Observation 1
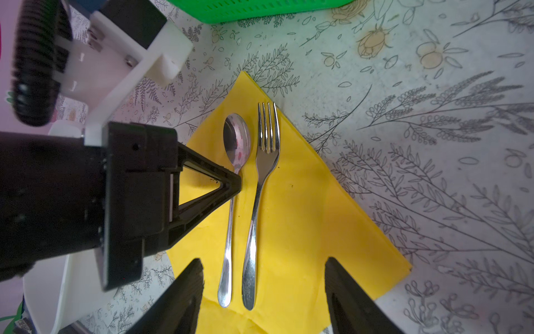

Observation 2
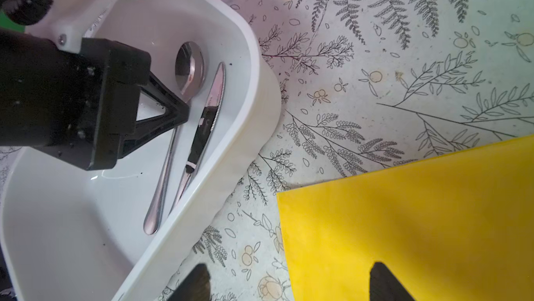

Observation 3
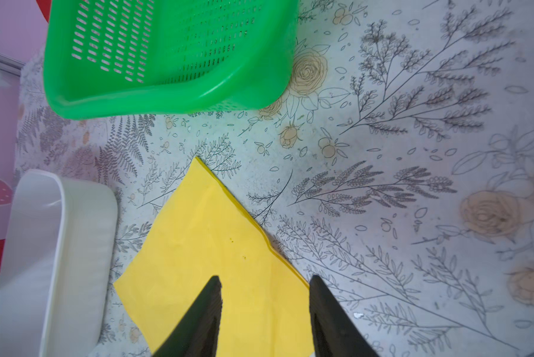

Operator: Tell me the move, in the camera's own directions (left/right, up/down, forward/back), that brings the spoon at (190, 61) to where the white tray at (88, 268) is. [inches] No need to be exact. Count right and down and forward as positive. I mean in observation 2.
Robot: -3, 7, -1
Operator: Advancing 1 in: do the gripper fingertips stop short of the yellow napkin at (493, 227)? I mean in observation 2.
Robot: Yes
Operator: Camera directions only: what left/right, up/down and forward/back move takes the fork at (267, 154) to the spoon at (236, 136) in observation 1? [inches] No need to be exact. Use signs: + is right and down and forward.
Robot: -1, -1, 0
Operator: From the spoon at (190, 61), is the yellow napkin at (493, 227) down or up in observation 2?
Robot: down
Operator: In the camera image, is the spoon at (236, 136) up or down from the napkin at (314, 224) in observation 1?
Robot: up
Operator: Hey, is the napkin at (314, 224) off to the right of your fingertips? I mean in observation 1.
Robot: Yes
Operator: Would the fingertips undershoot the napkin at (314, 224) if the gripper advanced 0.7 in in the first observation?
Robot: Yes
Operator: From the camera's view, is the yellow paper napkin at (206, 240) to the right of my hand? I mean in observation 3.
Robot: No
